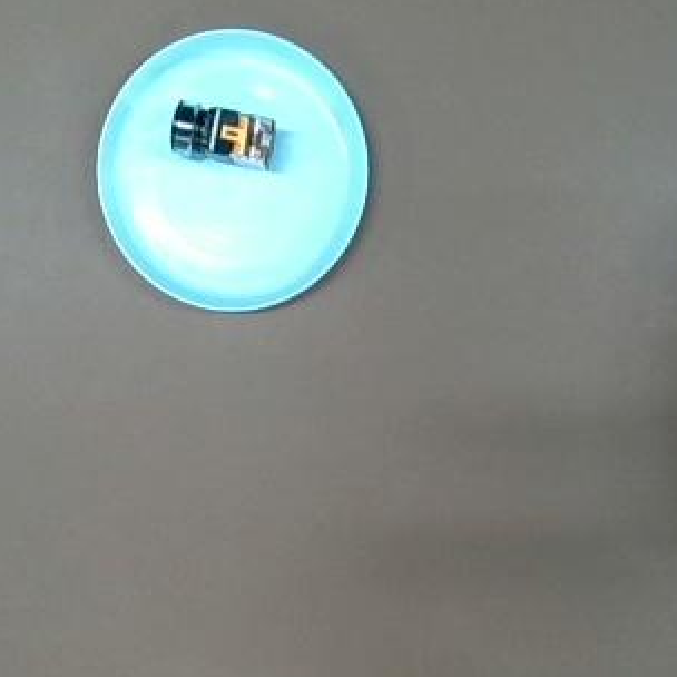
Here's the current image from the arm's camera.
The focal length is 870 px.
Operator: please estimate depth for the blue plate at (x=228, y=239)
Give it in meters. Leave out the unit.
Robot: 0.605
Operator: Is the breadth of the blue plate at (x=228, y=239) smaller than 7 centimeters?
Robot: No
